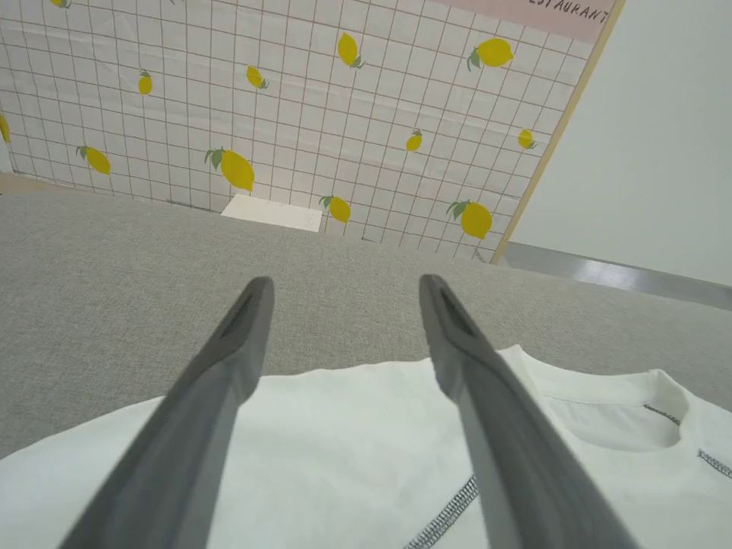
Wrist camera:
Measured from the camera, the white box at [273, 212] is 85.7 centimetres away.
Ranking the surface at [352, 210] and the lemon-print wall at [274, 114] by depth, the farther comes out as the surface at [352, 210].
